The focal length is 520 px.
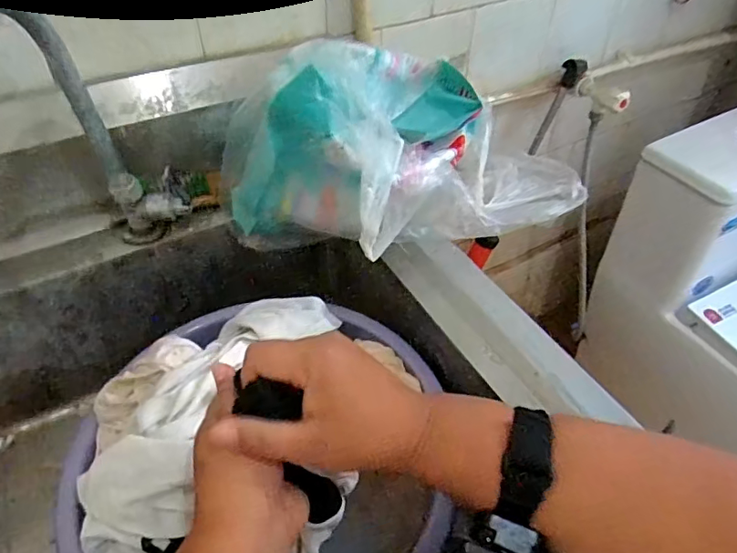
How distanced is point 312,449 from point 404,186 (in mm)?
261

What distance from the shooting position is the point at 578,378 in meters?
0.429

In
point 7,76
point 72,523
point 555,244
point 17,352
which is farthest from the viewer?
point 555,244

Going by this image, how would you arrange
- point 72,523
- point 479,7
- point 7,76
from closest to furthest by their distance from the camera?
point 72,523 < point 7,76 < point 479,7

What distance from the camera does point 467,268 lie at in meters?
0.513

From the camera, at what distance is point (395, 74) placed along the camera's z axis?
21.23 inches

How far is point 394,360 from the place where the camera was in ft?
1.671

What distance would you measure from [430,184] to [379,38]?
0.299 m

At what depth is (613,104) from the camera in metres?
0.801

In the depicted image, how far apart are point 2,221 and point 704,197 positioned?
0.953 m

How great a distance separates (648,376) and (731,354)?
0.142 m

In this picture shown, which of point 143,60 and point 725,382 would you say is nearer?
point 143,60

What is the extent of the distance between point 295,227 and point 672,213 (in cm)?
67.3

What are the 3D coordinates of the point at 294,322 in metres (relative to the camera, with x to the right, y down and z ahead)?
(-0.073, 0.045, 0.512)

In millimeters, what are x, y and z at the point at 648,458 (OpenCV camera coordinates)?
(169, 110, 314)

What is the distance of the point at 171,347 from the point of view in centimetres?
47.3

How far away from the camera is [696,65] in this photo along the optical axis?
1053 mm

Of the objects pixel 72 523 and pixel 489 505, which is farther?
pixel 72 523

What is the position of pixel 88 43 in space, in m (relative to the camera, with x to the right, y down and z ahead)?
(-0.274, -0.228, 0.510)

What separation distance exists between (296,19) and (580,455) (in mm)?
544

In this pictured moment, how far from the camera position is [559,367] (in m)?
0.435

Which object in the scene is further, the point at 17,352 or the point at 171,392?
the point at 17,352

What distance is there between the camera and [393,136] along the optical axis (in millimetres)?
455
